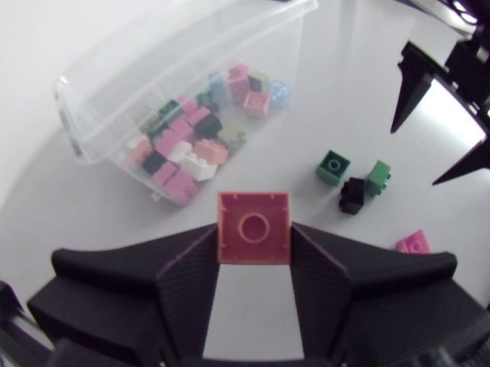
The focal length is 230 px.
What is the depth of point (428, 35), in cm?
45.7
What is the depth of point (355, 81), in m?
0.364
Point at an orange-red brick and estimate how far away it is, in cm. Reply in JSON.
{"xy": [254, 226], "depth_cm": 9.8}
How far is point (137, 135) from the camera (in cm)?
15.4
